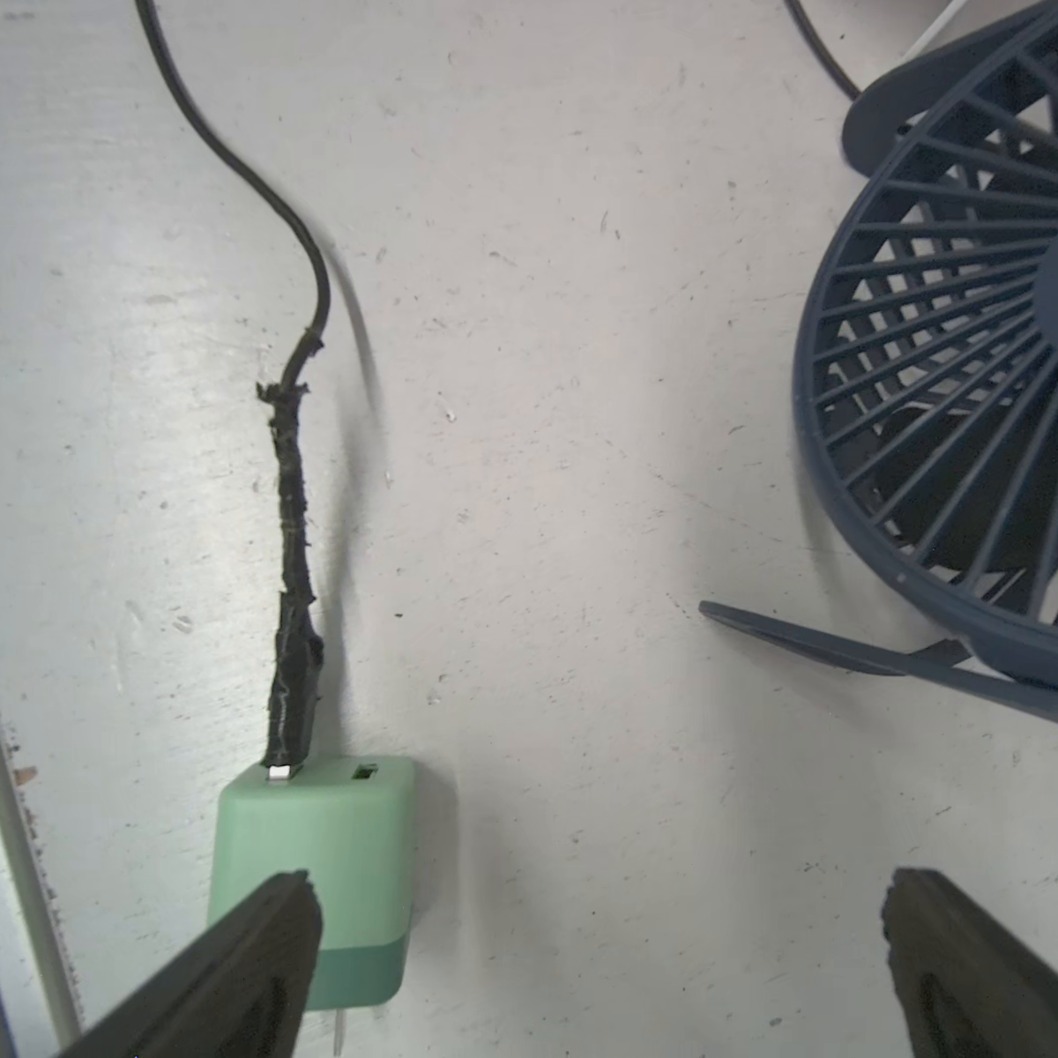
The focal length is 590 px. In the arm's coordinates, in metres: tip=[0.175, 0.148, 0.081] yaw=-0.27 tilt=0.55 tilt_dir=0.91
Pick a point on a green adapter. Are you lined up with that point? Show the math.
Green adapter: pixel (326, 824)
Going straight down, the gripper lands at: (516, 757)
Gap right in the picture ≈ -0.046 m
Gap up in the picture ≈ -0.004 m
Picture right, in the arm's axes = (cos(yaw), sin(yaw)) = (cos(-0.27), sin(-0.27)) = (0.964, -0.267)
Picture up, in the arm's axes = (-sin(yaw), cos(yaw)) = (0.267, 0.964)
Move = gap right × picture right + gap up × picture up = -0.046 × (0.964, -0.267) + (-0.004) × (0.267, 0.964) = (-0.045, 0.008) m
Target = tip + move = (0.175, 0.148) + (-0.045, 0.008) = (0.130, 0.156) m
Length of the move = √((-0.045)² + 0.008²) = 0.046 m
Lined up (within 0.02 m)? 0.046 ≥ 0.02, so no
